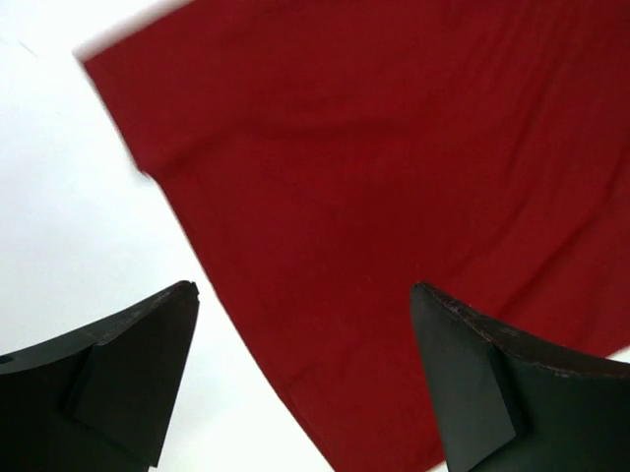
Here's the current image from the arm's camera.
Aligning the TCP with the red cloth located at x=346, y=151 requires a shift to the right.
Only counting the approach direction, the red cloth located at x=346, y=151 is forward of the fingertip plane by 18.1 centimeters.
